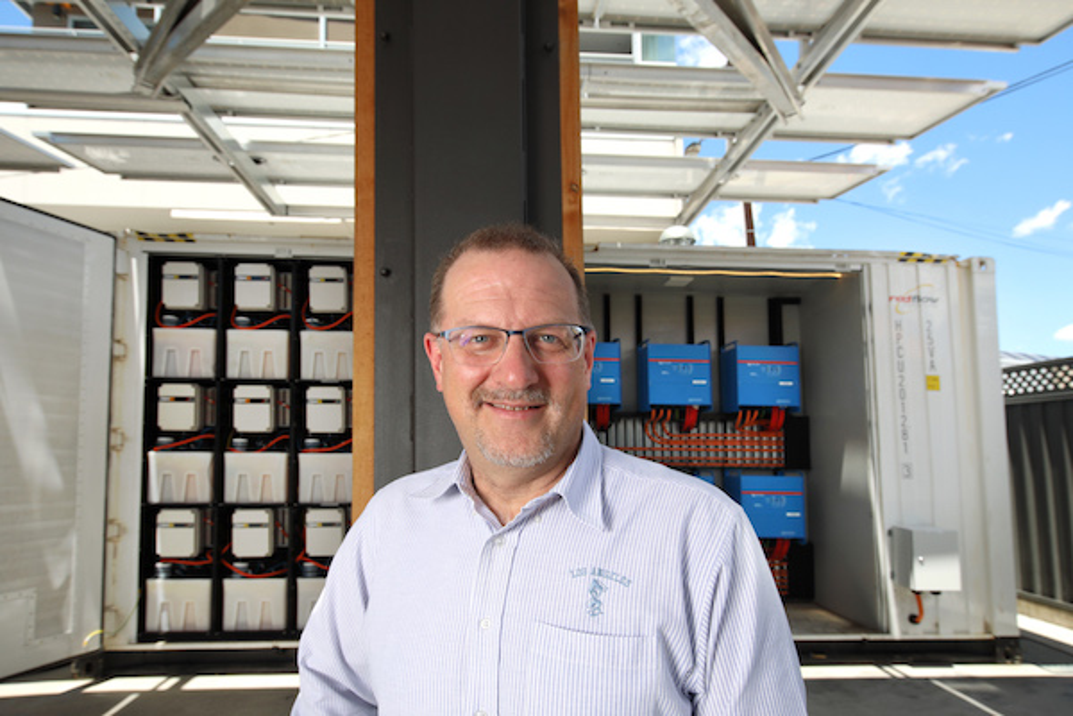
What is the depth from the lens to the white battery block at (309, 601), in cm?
462.9
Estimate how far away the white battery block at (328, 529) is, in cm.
468.4
